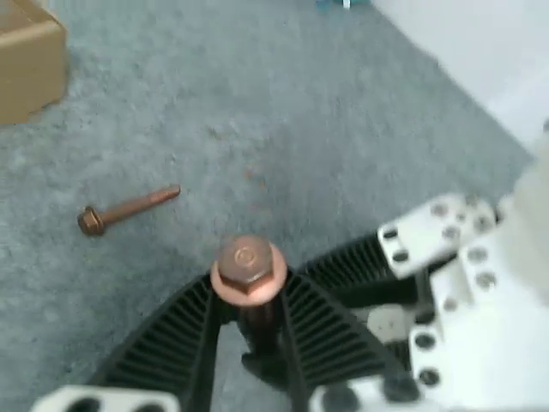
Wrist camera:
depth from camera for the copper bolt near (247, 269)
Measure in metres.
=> 0.101
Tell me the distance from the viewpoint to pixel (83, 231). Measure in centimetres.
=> 25.2
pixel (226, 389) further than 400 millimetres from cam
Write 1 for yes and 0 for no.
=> 0
